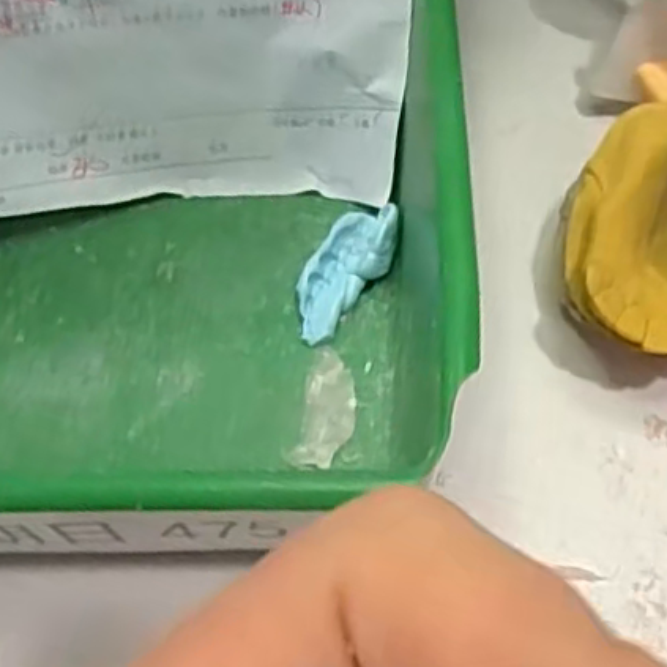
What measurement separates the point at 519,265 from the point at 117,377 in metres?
0.119

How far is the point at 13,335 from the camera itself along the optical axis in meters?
0.276

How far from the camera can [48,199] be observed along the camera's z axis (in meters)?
0.286

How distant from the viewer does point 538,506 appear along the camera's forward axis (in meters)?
0.246

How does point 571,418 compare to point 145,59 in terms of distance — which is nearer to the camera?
point 571,418

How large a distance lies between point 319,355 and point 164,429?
4.5 cm

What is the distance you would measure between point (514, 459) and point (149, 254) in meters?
0.120

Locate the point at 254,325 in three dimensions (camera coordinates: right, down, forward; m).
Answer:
(-0.022, -0.002, 0.272)

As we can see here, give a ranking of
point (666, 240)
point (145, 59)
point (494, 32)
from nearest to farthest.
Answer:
point (666, 240)
point (145, 59)
point (494, 32)

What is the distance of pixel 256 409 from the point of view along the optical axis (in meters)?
0.258

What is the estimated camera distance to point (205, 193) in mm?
297

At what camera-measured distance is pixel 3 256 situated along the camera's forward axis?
0.950ft

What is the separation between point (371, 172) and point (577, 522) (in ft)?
0.379

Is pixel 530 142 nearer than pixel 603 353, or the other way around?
pixel 603 353

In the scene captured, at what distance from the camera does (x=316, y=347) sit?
0.874 ft

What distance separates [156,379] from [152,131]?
7.9 centimetres

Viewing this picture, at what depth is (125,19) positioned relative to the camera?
0.911 ft

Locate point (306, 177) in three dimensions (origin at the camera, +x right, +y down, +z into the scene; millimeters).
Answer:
(-8, -48, 295)

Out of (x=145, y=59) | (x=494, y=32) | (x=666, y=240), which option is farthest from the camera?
(x=494, y=32)

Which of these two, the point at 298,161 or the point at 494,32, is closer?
the point at 298,161

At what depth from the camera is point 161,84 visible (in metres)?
0.287

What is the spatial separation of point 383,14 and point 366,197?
0.053 m

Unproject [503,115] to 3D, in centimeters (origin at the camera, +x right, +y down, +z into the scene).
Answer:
(5.6, -7.1, 31.4)
